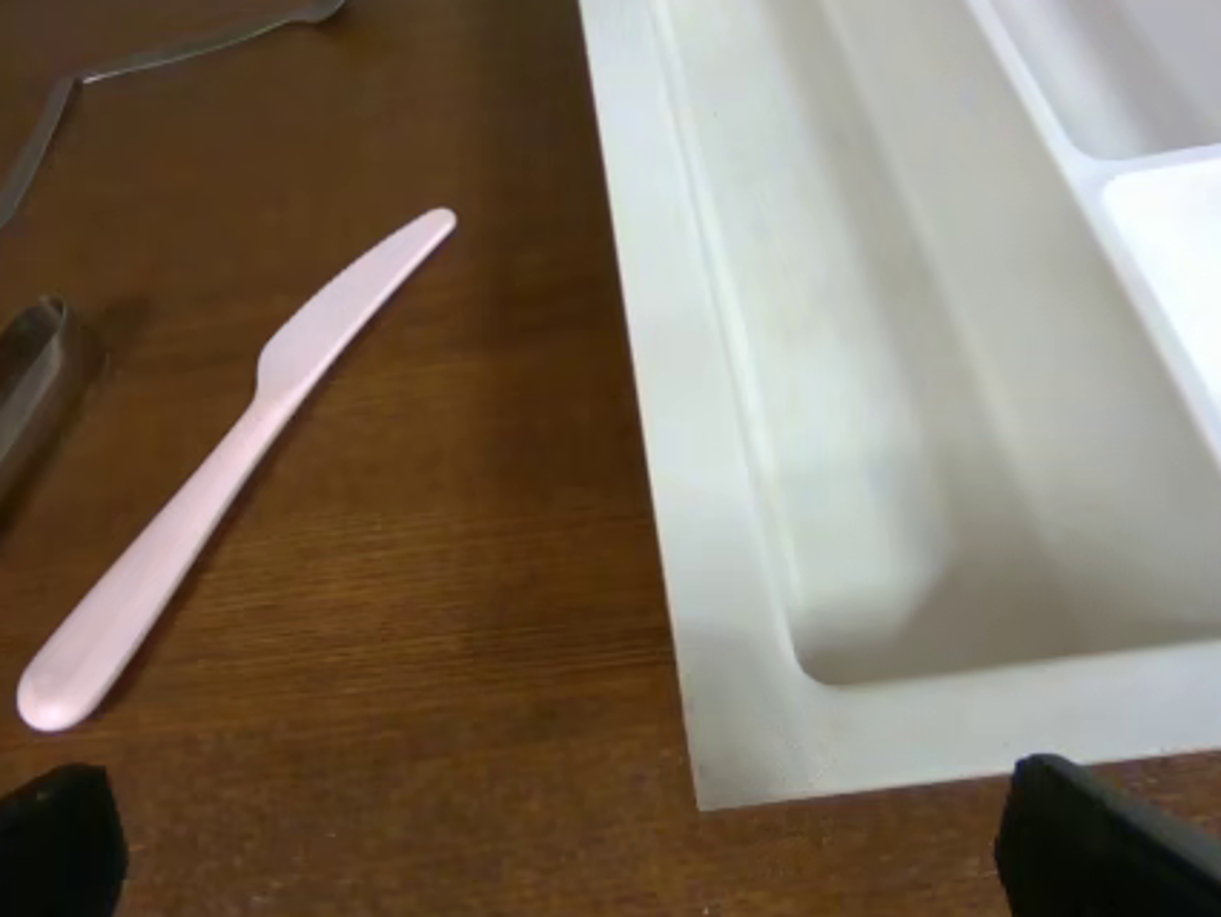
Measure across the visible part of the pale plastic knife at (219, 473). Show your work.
True size ~ 16.4 cm
Opposite edges: (32, 726), (401, 229)
Size in pixels = sqrt((401 - 32)**2 + (726 - 229)**2) = 619 px
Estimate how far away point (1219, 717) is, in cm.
13.9
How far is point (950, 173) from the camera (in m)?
0.237
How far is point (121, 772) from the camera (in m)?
0.206
